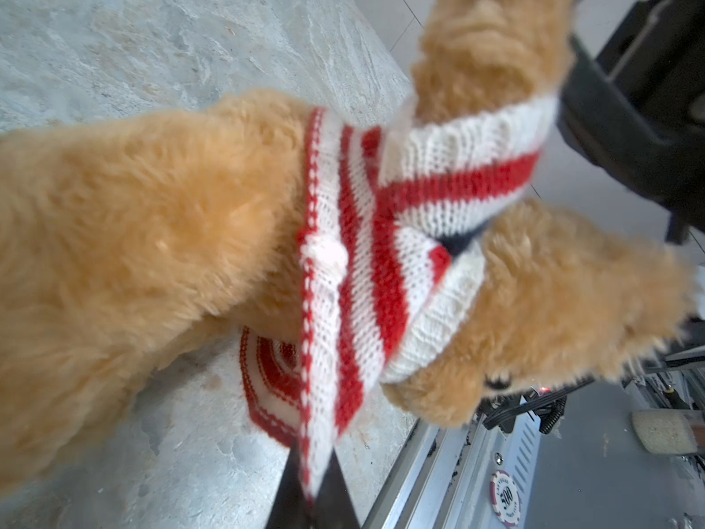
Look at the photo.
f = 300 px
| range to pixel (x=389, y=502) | 22cm |
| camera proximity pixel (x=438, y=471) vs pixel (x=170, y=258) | pixel (x=170, y=258) |
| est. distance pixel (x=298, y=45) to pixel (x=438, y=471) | 48cm |
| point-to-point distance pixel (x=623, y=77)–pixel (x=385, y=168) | 10cm |
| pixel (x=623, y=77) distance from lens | 12cm |
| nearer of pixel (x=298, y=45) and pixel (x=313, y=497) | pixel (x=313, y=497) |
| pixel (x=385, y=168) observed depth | 8cm |
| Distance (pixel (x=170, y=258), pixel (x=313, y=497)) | 6cm |
